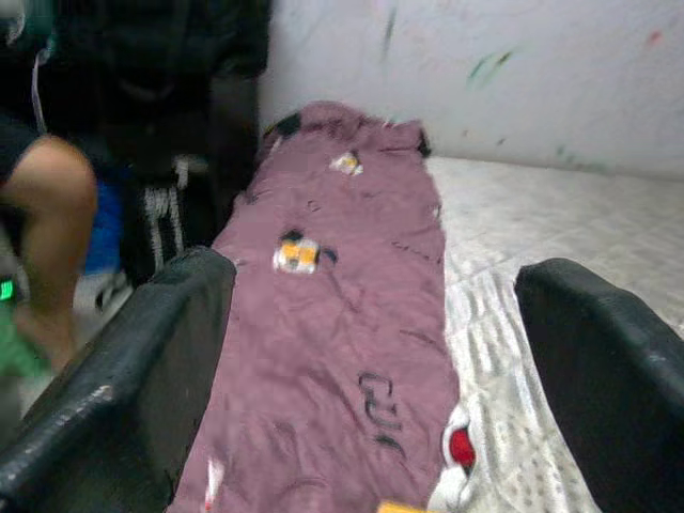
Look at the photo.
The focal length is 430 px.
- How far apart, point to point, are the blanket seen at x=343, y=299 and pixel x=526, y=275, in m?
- 0.554 m.
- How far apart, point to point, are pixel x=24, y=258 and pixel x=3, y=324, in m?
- 0.164 m.
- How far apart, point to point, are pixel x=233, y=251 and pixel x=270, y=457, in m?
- 0.444 m.
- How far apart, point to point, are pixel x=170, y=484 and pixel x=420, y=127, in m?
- 1.268 m.
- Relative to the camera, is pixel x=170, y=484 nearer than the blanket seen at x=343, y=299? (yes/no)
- Yes.
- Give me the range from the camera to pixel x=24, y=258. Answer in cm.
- 83.5 cm.
